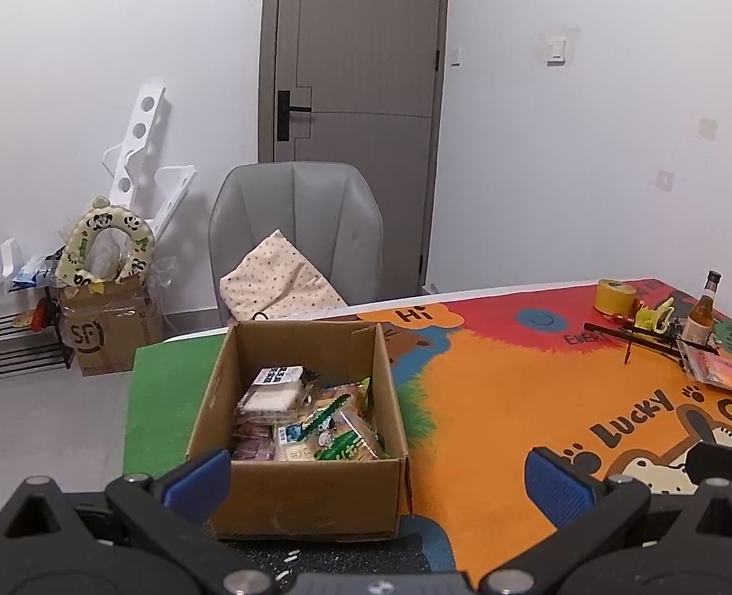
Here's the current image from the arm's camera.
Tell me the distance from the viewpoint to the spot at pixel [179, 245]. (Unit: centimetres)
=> roughly 196.5cm
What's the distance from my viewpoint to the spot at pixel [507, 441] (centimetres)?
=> roughly 45.4cm
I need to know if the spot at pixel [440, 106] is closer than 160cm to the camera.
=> nope
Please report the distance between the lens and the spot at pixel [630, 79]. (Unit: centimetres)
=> roughly 103.7cm
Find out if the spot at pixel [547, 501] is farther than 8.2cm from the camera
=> yep
